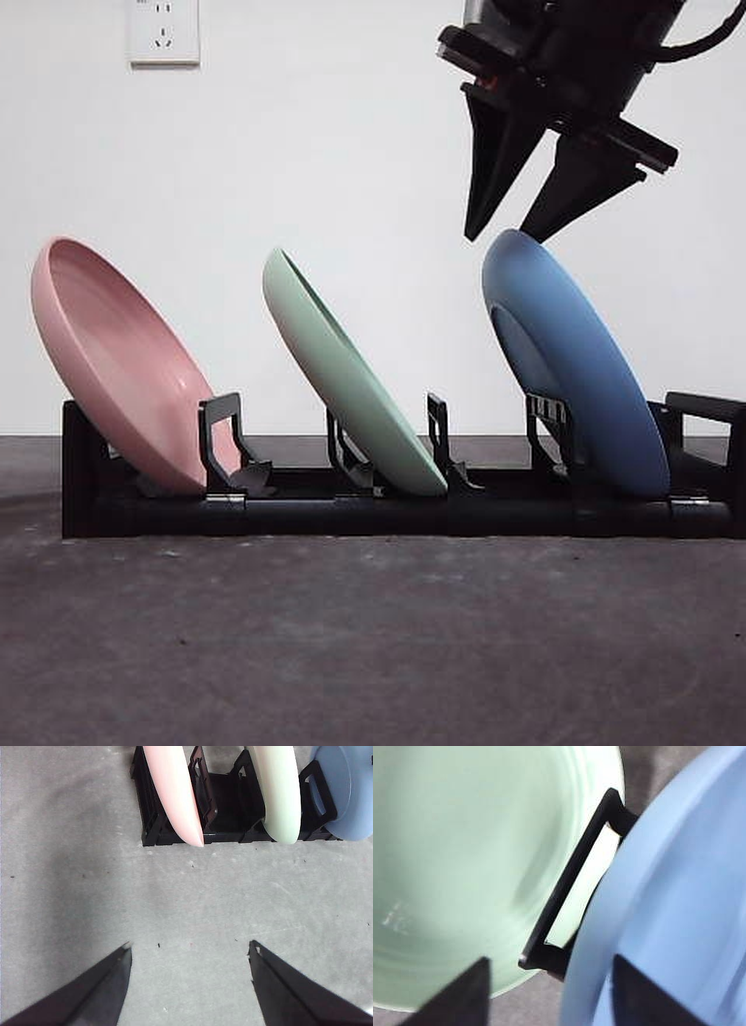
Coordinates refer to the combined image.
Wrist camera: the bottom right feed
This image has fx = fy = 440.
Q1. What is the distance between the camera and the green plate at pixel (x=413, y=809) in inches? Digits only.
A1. 9

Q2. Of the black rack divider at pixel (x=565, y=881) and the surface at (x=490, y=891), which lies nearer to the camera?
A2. black rack divider at pixel (x=565, y=881)

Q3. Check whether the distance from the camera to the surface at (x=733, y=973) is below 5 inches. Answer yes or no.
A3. No.

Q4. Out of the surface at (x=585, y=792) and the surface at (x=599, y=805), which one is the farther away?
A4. surface at (x=585, y=792)

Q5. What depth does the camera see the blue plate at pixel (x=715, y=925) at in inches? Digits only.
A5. 8

